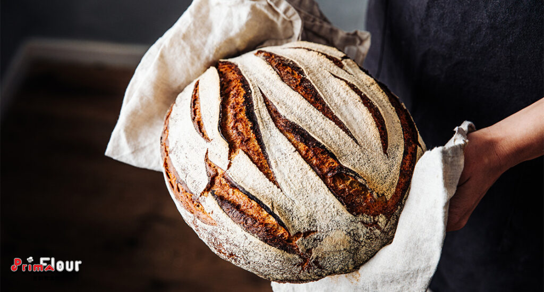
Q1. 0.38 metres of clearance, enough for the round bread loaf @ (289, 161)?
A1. yes

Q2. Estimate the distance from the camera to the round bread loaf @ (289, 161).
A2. approximately 0.563 metres

